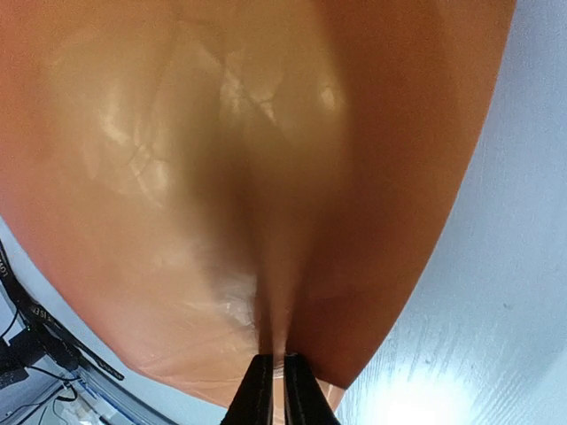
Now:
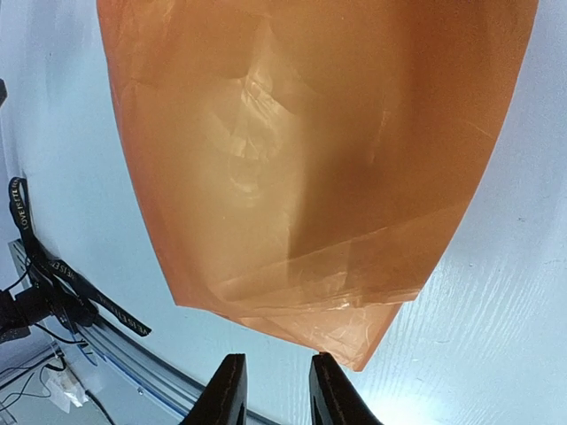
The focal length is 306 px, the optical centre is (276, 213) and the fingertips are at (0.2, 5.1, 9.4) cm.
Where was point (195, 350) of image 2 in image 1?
[165, 399]
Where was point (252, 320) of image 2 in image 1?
[190, 391]
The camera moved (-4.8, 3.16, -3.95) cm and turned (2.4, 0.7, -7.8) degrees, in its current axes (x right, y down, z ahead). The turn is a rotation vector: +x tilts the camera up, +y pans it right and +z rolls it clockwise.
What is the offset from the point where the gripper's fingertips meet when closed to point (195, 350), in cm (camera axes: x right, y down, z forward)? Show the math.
Match in image 1: (165, 399)
Lens distortion: too large to triangulate
Estimated depth ≈ 24.9 cm
Right of the camera ≈ -7.3 cm
Down from the camera ≈ 12.3 cm
Offset = (right, down, depth) - fingertips = (-7.3, 12.3, 24.9) - (0.2, 5.1, 9.4) = (-7.5, 7.2, 15.5) cm
If I closed now, would that point be between the fingertips? no
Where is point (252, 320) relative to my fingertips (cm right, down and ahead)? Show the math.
Match in image 1: (190, 391)
Lens distortion: too large to triangulate
Estimated depth ≈ 18.5 cm
Right of the camera ≈ -1.6 cm
Down from the camera ≈ 6.8 cm
Offset = (right, down, depth) - fingertips = (-1.6, 6.8, 18.5) - (0.2, 5.1, 9.4) = (-1.8, 1.7, 9.1) cm
If I closed now, would that point be between the fingertips? no
